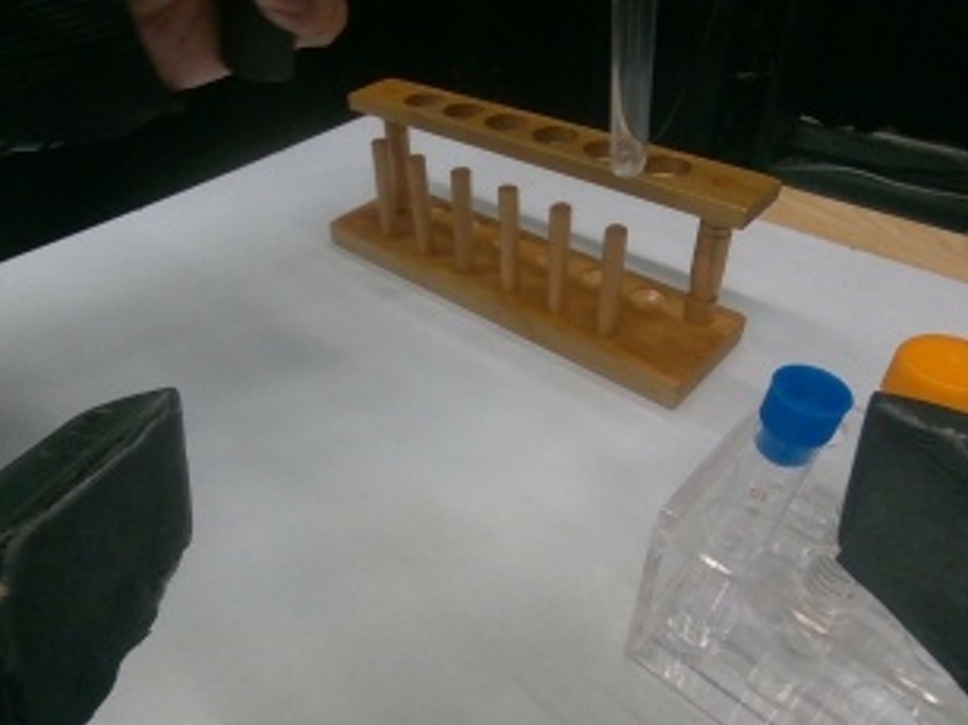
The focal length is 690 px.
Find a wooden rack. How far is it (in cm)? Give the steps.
Pixel: (647, 332)
Opposite edges: (516, 328), (570, 124)
Apparent size = √((570 - 516)² + (328 - 124)²) = 211 px
Physical size ≈ 10.5 cm
Distance from the camera = focal length · physical size / apparent size = 690 · 10.5 / 211 = 34.3 cm
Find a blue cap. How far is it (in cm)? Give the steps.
Pixel: (808, 398)
Opposite edges: (779, 464), (822, 369)
Apparent size = √((822 - 779)² + (464 - 369)²) = 104 px
Physical size ≈ 2.3 cm
Distance from the camera = focal length · physical size / apparent size = 690 · 2.3 / 104 = 15.3 cm
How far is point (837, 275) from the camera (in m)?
0.379
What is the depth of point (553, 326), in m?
0.335
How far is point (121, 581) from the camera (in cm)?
7.3
